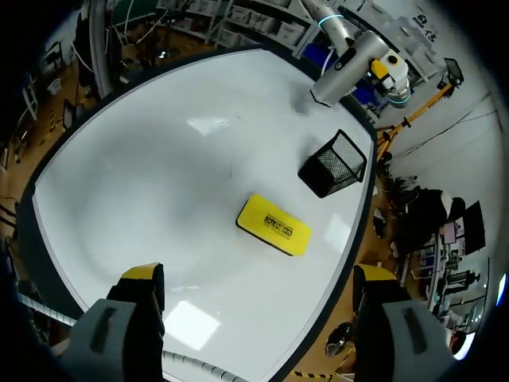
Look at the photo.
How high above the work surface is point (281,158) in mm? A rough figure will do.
0

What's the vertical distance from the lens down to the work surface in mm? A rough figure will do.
233

